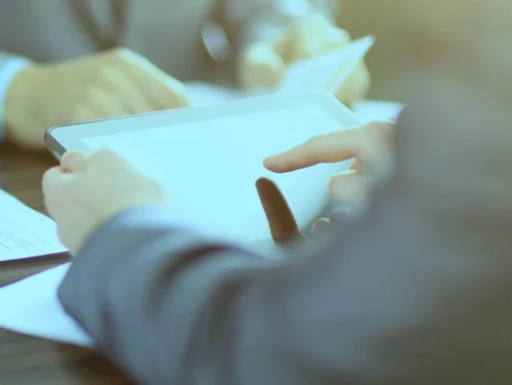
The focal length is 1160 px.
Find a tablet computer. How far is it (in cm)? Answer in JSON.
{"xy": [221, 153], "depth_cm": 90.2}
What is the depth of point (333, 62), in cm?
116.3
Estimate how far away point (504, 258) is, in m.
0.601
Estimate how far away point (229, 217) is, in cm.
84.5
